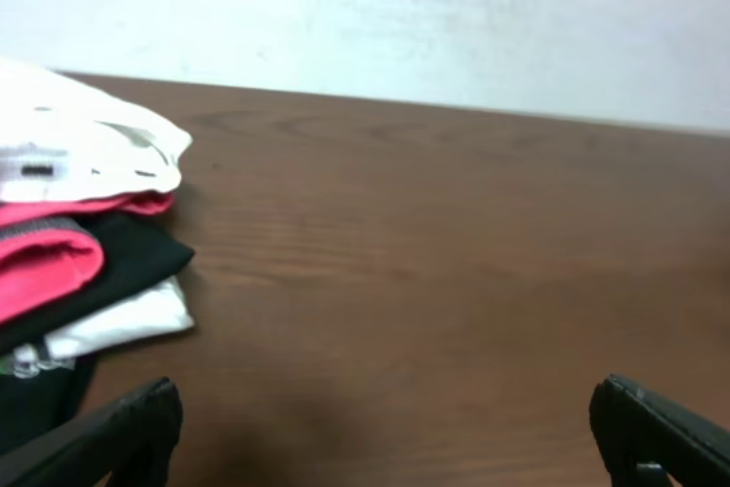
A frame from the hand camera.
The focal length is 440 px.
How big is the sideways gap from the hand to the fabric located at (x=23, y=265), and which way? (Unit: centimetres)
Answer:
Around 15.7cm left.
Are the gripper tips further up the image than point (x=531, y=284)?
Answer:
No.
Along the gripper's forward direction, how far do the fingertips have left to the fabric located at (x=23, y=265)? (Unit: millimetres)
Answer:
Approximately 93mm.
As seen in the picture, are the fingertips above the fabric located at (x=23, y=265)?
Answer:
No.
